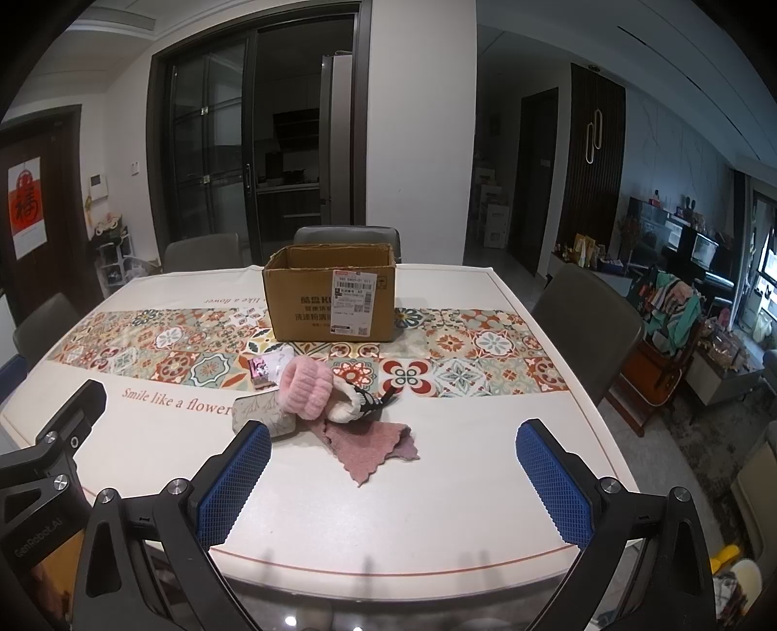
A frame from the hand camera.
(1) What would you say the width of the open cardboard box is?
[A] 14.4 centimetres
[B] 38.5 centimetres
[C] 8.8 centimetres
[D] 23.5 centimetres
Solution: D
